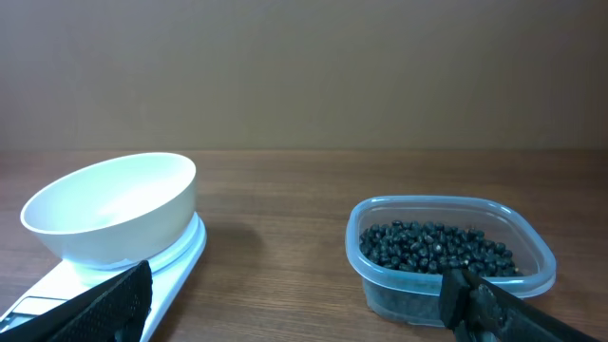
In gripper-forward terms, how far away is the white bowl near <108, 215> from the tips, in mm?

Around 252mm to go.

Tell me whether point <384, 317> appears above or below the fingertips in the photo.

In the photo, point <384, 317> is below the fingertips.

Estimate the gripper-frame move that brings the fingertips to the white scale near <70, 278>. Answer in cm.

It's 24.3cm left, 16.5cm down and 17.0cm forward in the gripper's frame.

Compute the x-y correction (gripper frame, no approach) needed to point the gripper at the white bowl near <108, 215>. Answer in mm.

To center the white bowl near <108, 215> on the tool axis, the gripper moves 242mm left and 139mm down.

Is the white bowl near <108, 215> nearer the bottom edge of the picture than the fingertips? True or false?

False.

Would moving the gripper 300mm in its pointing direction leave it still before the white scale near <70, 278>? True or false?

false

